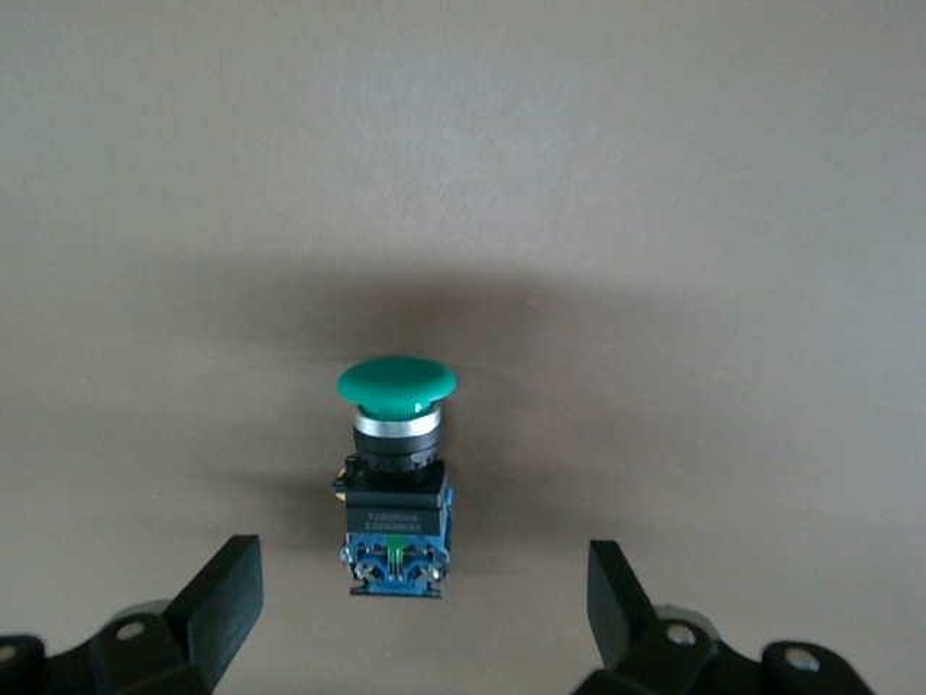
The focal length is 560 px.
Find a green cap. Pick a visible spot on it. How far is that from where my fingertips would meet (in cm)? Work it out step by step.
Where the fingertips would meet: pixel (429, 553), depth ~ 16.4 cm
Green cap: pixel (391, 387), depth ~ 17.6 cm
Ahead = object depth - fingertip depth = 17.6 - 16.4 = 1.2 cm
Right of the fingertips ~ -1.3 cm
Down from the fingertips ~ -4.8 cm
Total distance = sqrt(ahead**2 + right**2 + down**2) = sqrt(1.2**2 + (-1.3)**2 + (-4.8)**2) = 5.1 cm
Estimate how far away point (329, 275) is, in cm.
19.6
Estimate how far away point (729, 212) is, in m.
0.19
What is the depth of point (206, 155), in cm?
18.7
